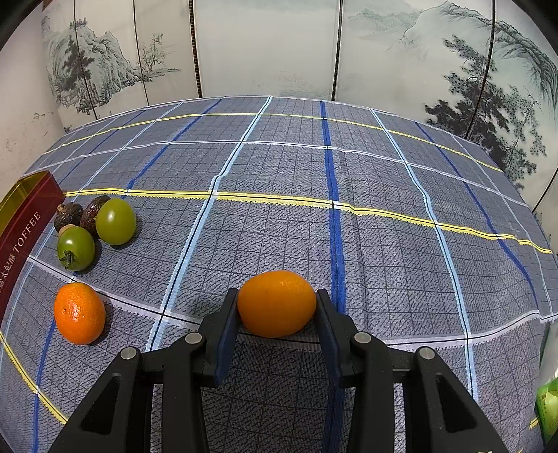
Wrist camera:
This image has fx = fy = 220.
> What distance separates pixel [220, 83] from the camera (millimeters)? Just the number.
680
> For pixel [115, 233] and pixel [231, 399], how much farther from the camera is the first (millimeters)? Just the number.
49
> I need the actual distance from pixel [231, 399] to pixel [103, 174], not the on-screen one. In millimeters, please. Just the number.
300
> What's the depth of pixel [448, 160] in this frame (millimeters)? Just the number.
269
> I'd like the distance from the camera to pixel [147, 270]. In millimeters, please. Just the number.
136
